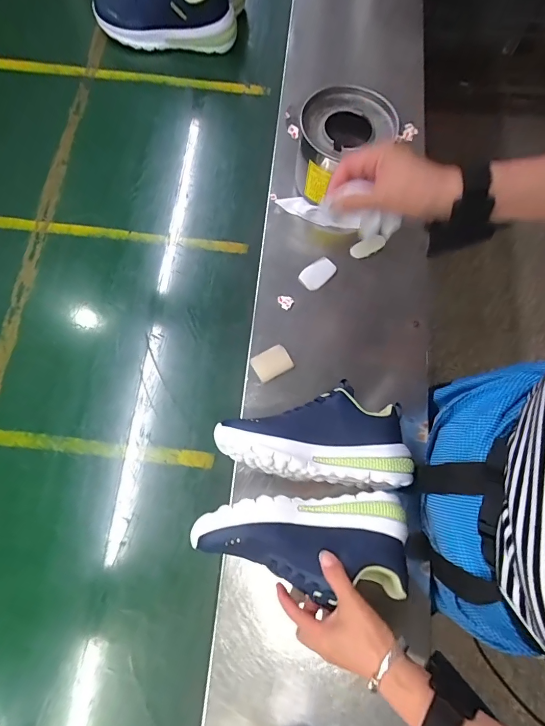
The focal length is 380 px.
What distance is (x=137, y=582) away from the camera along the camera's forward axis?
0.499 m

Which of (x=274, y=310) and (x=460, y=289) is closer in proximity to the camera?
(x=274, y=310)

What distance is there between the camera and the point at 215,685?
448 millimetres

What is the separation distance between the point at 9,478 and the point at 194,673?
14.17 inches

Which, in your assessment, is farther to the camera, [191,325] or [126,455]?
[191,325]

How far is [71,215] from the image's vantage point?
0.651 metres

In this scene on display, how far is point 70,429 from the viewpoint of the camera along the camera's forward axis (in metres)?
0.549

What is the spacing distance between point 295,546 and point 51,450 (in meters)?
0.373

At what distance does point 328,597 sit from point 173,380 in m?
0.353

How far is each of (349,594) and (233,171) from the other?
0.670 meters

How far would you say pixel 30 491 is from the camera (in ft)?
1.740

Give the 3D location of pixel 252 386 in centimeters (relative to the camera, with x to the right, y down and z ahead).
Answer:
(-2.9, 3.4, 54.8)

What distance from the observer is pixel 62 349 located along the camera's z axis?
0.580 metres

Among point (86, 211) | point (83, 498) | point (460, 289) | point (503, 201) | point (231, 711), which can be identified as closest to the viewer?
point (503, 201)

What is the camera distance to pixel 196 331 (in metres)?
0.595

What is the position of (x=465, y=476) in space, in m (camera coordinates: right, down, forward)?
(0.198, 0.117, 0.388)

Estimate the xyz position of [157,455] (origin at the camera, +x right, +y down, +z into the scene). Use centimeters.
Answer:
(-16.4, 13.2, 54.2)

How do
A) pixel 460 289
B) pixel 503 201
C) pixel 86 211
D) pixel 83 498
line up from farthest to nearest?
pixel 460 289, pixel 86 211, pixel 83 498, pixel 503 201

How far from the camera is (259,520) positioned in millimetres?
407

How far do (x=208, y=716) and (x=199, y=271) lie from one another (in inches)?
23.46

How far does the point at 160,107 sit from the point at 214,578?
82.8cm

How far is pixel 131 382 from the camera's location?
57.2cm

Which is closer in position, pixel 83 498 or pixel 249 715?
pixel 249 715
